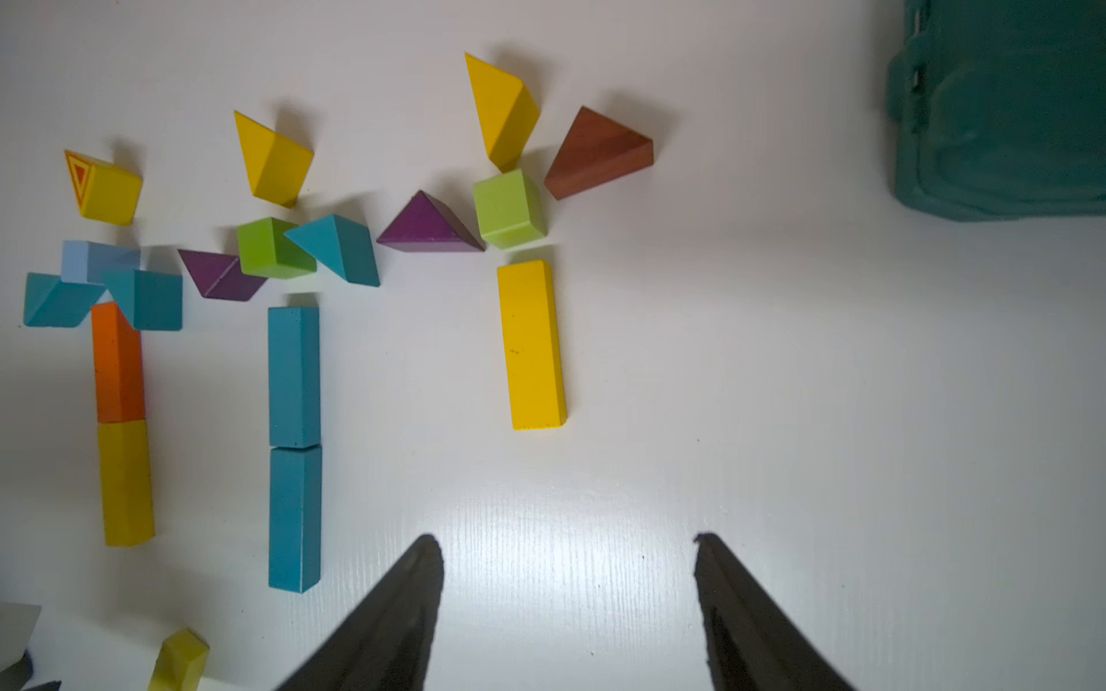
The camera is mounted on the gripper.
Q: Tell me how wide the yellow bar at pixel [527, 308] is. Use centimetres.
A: 3.2 centimetres
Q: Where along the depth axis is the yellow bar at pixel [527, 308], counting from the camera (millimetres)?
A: 224 millimetres
